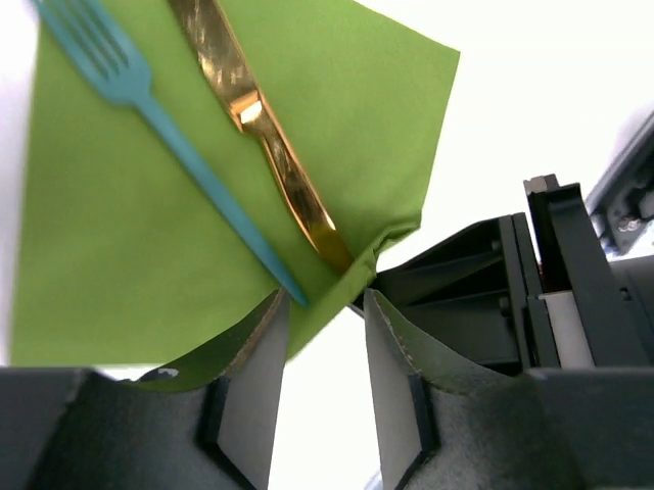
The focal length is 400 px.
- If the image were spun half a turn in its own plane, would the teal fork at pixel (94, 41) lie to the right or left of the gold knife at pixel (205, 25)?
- right
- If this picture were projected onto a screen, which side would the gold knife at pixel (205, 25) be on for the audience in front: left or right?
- left
